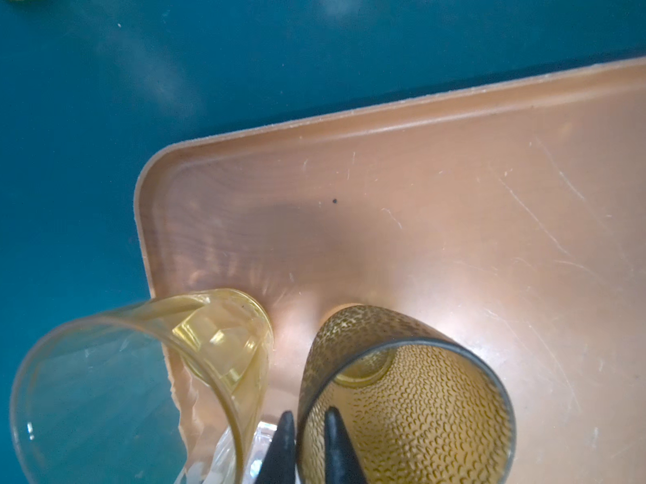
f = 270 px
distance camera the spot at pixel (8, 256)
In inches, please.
6.8 inches.
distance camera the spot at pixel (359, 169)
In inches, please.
6.2 inches.
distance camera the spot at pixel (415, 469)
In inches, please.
4.0 inches.
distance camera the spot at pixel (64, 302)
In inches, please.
6.8 inches.
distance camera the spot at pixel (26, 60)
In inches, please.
6.4 inches.
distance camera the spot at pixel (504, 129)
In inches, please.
6.1 inches.
